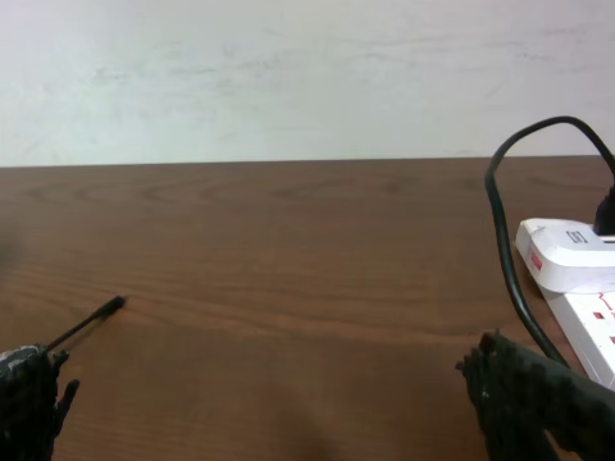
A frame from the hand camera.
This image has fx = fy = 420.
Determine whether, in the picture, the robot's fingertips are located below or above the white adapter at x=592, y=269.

The robot's fingertips appear below the white adapter at x=592, y=269 in the picture.

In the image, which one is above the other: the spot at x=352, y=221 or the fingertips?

The spot at x=352, y=221 appears above the fingertips in the image.

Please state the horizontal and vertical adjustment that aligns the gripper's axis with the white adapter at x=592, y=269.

Move the gripper 23.7 cm right and 7.5 cm down.

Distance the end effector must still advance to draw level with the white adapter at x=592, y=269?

About 18.1 cm along the axis.

